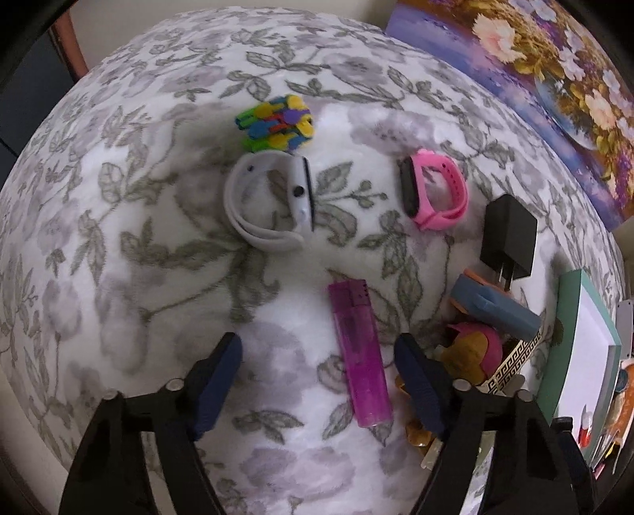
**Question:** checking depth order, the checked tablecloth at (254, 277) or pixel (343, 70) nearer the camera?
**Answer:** I can't find the checked tablecloth in this picture.

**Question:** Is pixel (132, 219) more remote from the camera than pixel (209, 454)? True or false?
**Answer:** true

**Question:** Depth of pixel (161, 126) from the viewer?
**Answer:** Somewhere near 140 mm.

